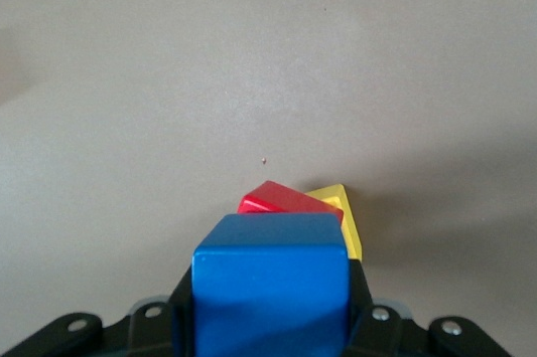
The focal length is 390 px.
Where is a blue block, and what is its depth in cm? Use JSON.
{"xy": [270, 272], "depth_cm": 12.6}
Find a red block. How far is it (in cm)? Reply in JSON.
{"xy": [270, 197], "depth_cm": 20.1}
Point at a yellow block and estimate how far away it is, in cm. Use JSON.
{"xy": [333, 194], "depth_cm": 25.6}
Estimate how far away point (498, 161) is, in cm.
25.9
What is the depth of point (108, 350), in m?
0.106
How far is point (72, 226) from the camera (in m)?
0.307
